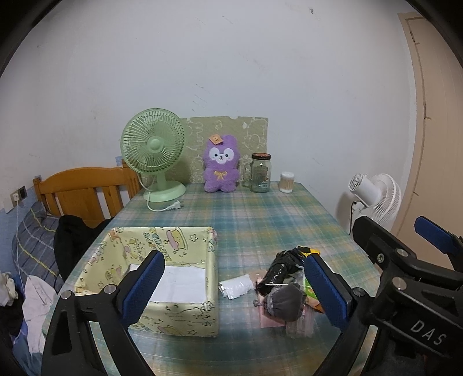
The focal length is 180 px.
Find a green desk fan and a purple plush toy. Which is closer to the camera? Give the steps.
Green desk fan: pixel (153, 136), depth ≈ 47.0 cm
Purple plush toy: pixel (220, 158), depth ≈ 63.8 cm
Compare the depths: 47.0 < 63.8
Closer: green desk fan
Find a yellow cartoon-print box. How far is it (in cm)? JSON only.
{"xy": [126, 245], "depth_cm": 29.0}
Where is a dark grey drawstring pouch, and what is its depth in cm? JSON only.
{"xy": [283, 303], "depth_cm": 20.4}
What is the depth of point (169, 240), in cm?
29.1
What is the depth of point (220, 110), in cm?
63.5
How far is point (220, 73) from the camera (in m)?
0.564
